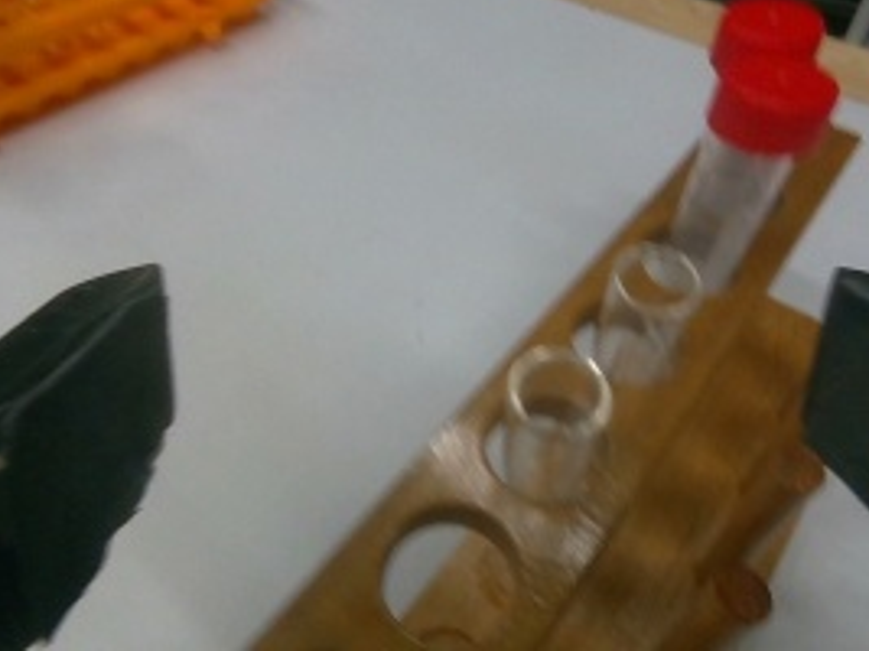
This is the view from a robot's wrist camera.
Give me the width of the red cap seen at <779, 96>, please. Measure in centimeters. 2.0 centimeters
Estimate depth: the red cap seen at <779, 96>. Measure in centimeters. 12.5 centimeters
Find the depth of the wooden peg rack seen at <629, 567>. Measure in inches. 7.1 inches
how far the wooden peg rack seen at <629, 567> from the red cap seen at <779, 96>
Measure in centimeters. 12.3 centimeters
